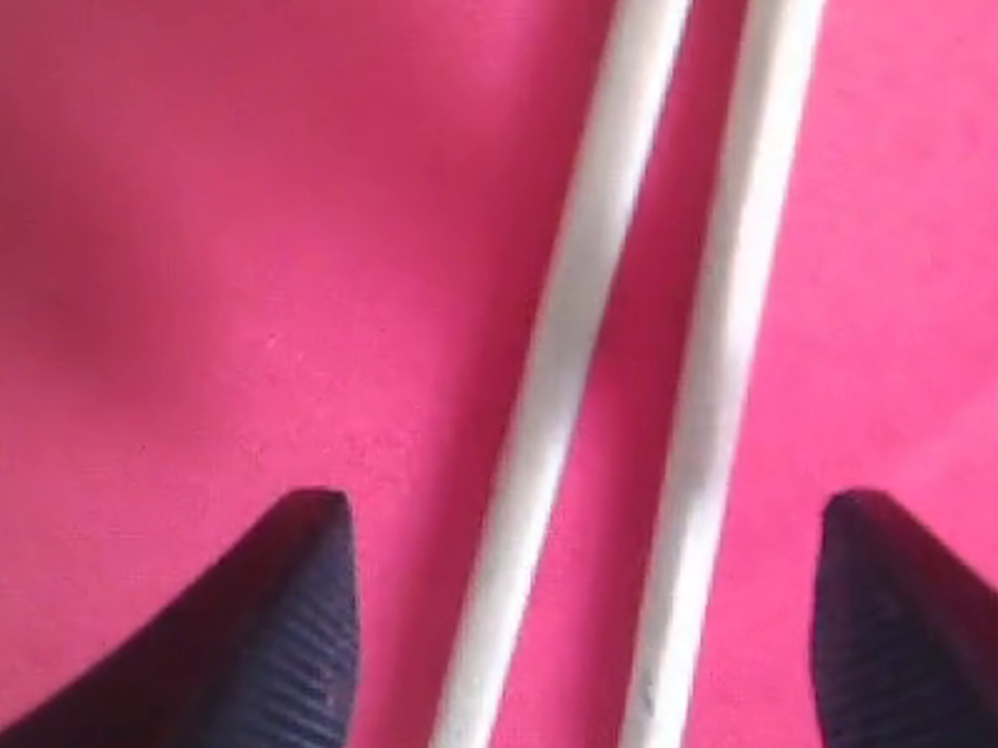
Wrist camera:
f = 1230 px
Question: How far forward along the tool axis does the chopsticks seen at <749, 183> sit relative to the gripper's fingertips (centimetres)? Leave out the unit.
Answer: 1.6

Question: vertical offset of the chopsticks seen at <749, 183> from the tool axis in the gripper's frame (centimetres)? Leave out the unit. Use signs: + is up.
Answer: 3.5

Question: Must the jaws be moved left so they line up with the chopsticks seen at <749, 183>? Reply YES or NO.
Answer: NO

